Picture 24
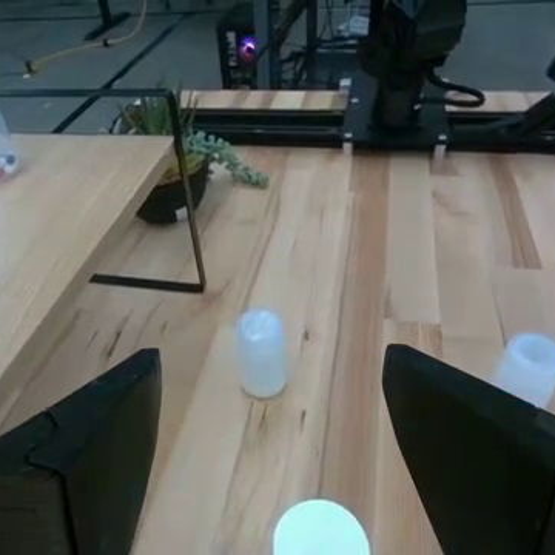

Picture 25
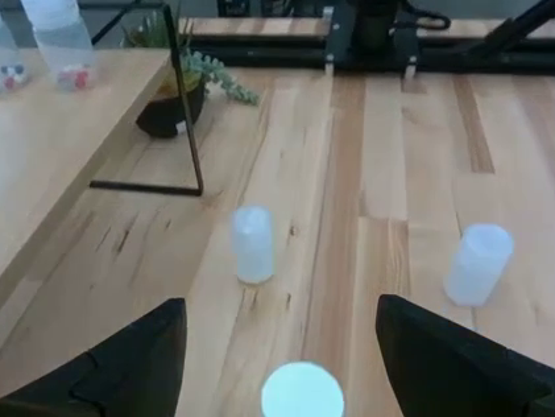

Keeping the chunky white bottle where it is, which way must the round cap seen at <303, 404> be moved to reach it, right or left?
Right

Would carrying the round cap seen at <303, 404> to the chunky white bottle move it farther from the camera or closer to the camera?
Farther

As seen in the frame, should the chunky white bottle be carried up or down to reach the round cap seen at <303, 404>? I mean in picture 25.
Down

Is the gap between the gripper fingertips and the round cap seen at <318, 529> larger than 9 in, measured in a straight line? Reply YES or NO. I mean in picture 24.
NO

